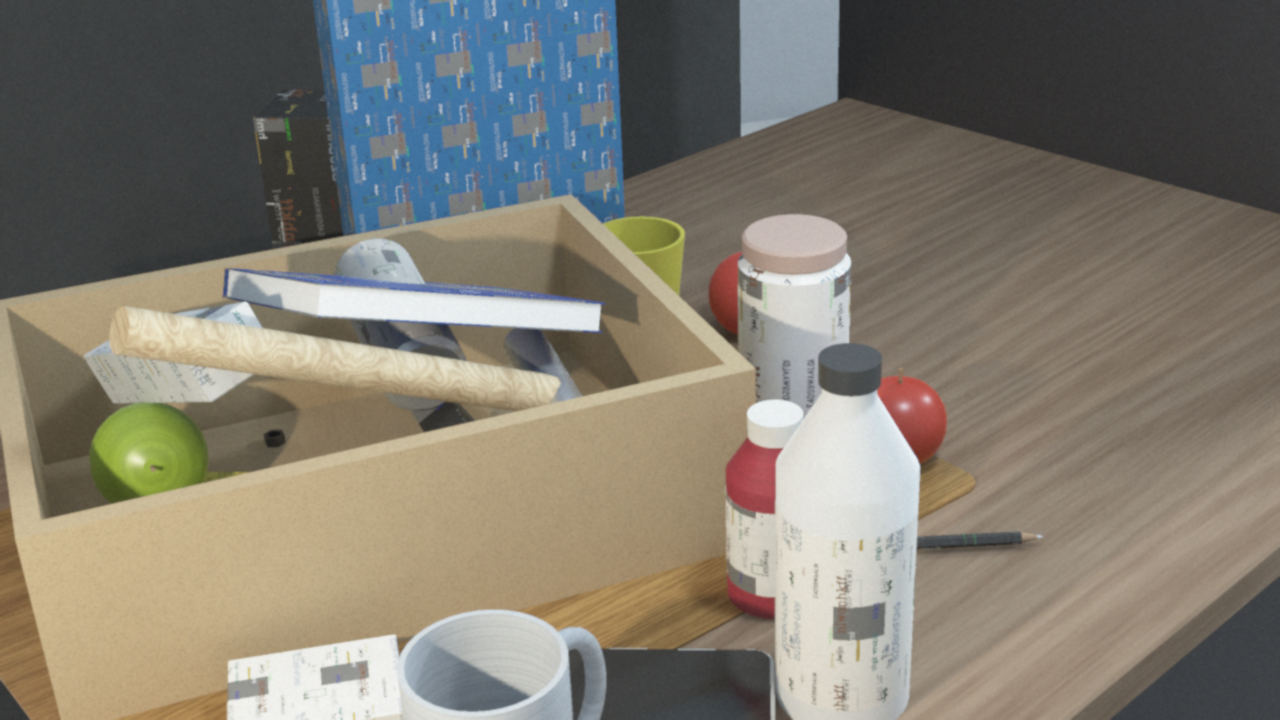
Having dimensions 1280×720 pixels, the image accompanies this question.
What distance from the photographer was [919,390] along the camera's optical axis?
1.034 metres

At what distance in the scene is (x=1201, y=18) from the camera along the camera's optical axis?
1.396m

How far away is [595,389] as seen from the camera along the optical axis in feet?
3.802

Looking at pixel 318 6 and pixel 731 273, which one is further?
pixel 731 273

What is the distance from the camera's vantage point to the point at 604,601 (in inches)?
36.92

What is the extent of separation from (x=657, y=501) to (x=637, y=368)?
159 millimetres

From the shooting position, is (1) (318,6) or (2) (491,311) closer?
(2) (491,311)

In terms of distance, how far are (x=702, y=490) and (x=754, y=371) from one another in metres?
0.078

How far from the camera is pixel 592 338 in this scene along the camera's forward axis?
1157 millimetres

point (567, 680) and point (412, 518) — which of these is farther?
point (412, 518)

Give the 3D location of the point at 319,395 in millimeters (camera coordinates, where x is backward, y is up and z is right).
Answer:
(-1150, -25, -225)

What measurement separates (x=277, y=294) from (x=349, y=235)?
0.242 meters

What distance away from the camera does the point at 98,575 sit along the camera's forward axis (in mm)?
823

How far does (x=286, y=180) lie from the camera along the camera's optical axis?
1211mm

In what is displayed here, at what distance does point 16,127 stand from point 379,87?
368mm

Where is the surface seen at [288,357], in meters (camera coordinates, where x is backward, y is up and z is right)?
(-0.876, 0.001, -0.188)

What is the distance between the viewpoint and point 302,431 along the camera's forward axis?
3.677ft
